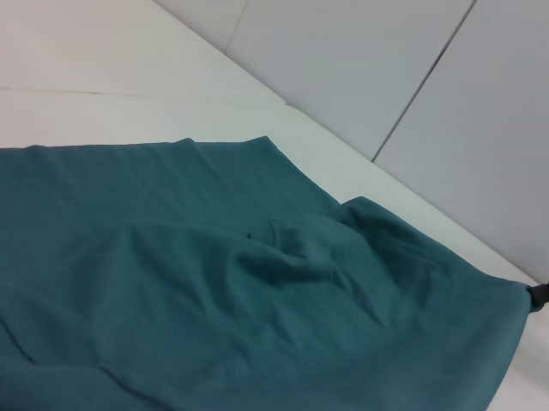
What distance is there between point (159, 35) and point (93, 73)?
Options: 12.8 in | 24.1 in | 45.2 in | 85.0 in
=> 12.8 in
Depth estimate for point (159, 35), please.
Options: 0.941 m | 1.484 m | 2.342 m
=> 0.941 m
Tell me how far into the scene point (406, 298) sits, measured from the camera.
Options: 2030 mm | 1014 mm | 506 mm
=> 506 mm
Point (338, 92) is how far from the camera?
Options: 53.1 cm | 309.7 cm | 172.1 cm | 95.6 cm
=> 95.6 cm
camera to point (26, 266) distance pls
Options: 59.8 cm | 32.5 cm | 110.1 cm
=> 32.5 cm
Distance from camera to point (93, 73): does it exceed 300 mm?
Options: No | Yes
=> Yes
